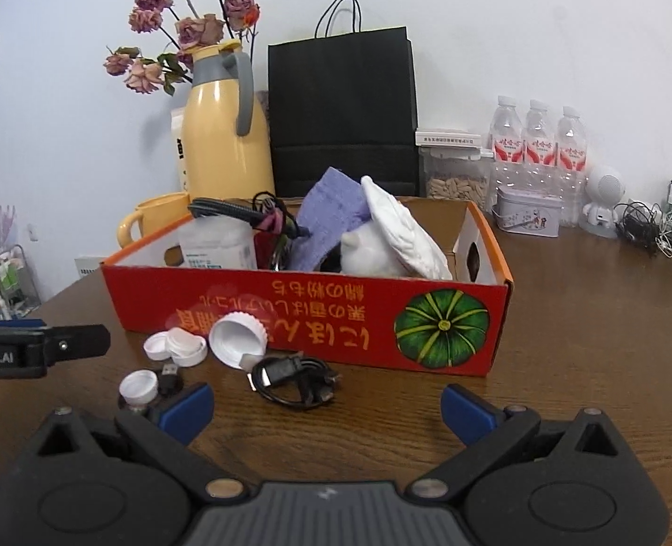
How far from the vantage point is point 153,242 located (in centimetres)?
33.4

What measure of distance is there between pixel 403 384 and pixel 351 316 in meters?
0.057

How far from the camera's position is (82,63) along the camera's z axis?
74.4cm

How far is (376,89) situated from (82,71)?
3.199 ft

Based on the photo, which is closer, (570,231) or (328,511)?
(328,511)

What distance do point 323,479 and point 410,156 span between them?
490mm

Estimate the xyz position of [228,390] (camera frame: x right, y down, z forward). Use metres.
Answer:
(-0.072, 0.078, 0.218)

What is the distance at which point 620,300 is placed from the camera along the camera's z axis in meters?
0.298

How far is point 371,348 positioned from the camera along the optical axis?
0.740ft

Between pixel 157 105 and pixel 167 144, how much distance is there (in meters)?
0.115

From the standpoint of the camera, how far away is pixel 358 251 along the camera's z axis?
10.21 inches

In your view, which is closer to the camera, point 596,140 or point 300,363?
point 300,363

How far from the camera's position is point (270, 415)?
0.197m

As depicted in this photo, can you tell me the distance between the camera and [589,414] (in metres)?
0.071

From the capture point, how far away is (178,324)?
265mm

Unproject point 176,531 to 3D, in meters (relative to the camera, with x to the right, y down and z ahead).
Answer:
(-0.024, 0.039, 0.038)

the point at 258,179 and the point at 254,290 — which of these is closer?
the point at 254,290

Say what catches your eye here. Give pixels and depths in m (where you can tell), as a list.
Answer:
- caps (238,336): 0.233 m
- coiled USB cable (295,378)
